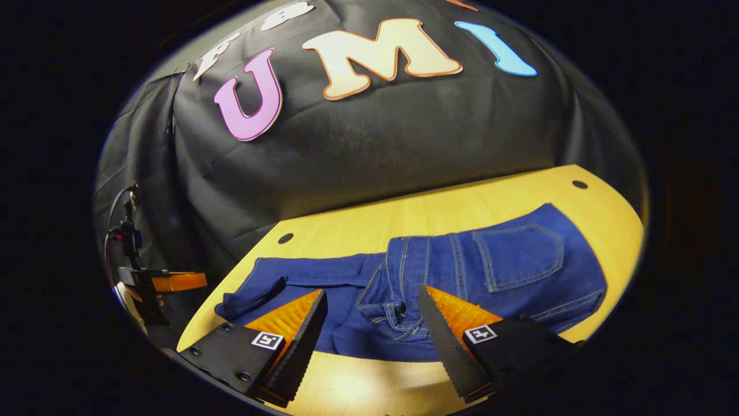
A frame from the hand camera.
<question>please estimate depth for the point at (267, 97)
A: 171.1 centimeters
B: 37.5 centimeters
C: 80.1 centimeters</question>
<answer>B</answer>
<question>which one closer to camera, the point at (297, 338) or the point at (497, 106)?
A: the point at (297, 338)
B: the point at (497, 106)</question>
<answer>A</answer>
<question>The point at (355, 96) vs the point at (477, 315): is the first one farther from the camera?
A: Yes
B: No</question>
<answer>A</answer>
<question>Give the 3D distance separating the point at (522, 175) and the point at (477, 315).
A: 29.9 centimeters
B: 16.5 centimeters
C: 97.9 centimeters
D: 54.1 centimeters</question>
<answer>D</answer>
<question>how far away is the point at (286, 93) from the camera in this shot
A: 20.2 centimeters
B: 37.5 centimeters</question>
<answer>B</answer>
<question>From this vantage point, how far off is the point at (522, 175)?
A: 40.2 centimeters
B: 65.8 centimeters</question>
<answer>A</answer>
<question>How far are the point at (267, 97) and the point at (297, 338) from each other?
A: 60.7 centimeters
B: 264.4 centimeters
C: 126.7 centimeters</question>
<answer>A</answer>
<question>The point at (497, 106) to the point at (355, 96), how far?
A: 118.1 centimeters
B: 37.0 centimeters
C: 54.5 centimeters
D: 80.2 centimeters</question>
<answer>B</answer>
